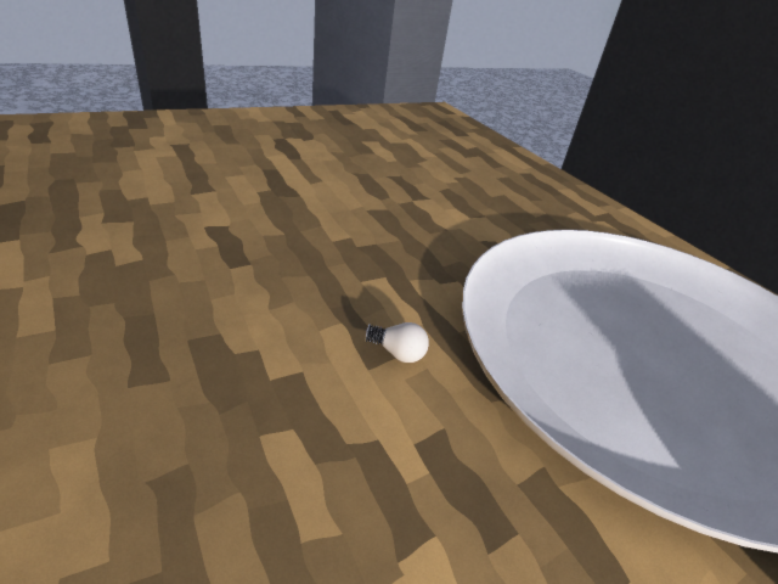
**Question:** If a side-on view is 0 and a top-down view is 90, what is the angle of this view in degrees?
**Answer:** 37

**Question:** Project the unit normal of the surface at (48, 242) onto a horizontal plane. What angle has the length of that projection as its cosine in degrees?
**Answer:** 90

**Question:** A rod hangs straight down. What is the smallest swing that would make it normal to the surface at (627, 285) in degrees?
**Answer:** 0

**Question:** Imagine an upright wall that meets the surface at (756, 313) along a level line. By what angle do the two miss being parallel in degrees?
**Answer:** 69

